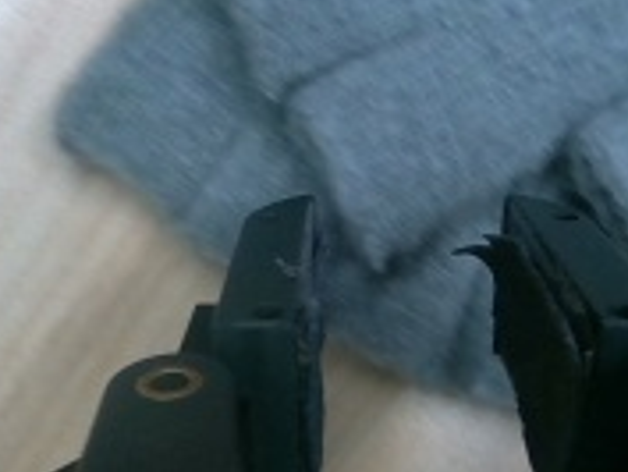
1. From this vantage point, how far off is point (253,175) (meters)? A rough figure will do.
It's 0.11 m away.
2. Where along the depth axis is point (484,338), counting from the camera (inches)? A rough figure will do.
Around 4 in.
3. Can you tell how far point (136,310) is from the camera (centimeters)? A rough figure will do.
Roughly 12 cm from the viewpoint.
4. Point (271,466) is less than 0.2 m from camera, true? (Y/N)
Y
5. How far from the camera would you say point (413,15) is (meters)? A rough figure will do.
It's 0.12 m away.
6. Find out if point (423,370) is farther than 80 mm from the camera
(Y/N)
Y
